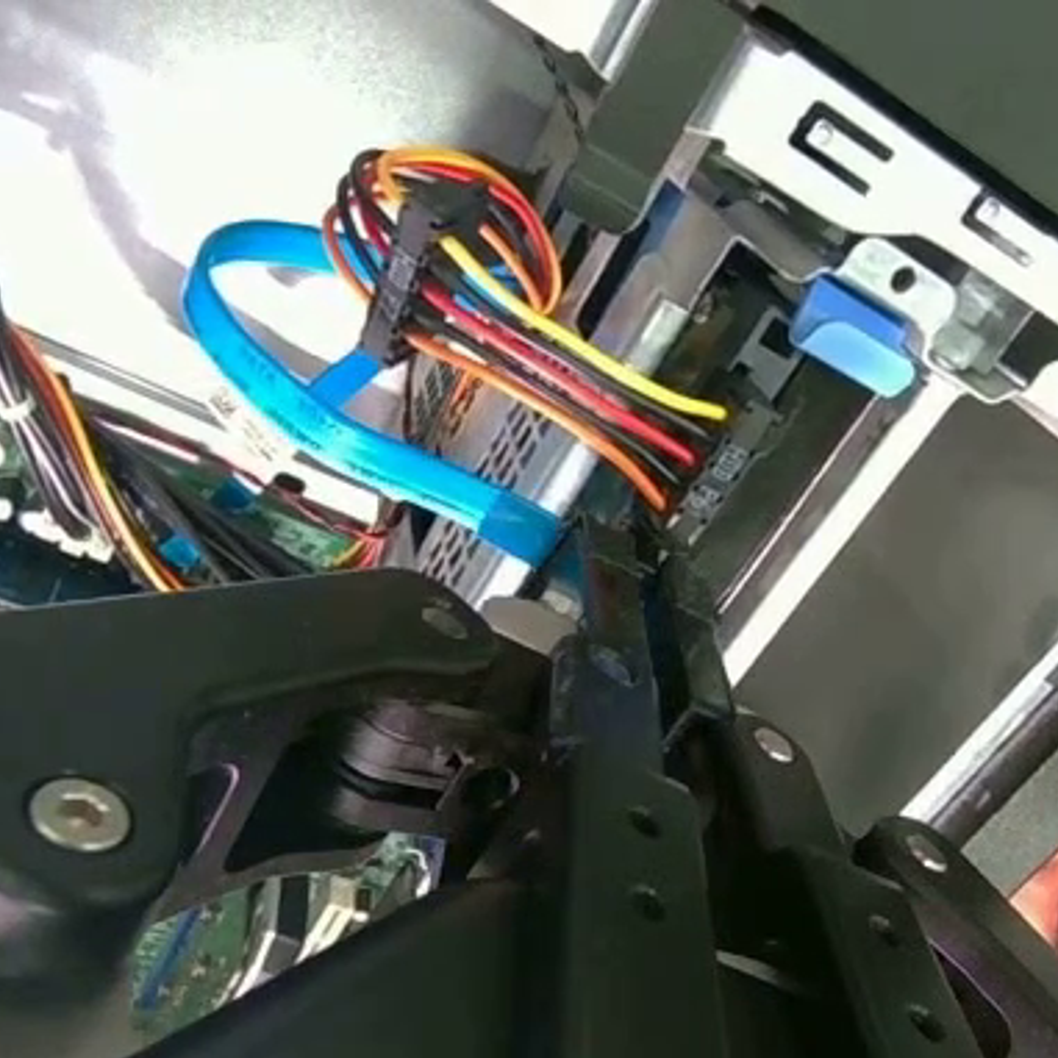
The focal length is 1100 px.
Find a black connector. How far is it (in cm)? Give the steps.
Pixel: (440, 206)
Edges: (364, 350), (460, 184)
Size in the image = sqrt((460 - 364)^2 + (350 - 184)^2) = 192 px
Actual size ≈ 2.5 cm
Distance from the camera = focal length * actual size / size in the image = 1100 * 2.5 / 192 = 14.3 cm
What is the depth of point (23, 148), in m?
0.26
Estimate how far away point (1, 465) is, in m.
0.28
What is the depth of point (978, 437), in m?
0.23
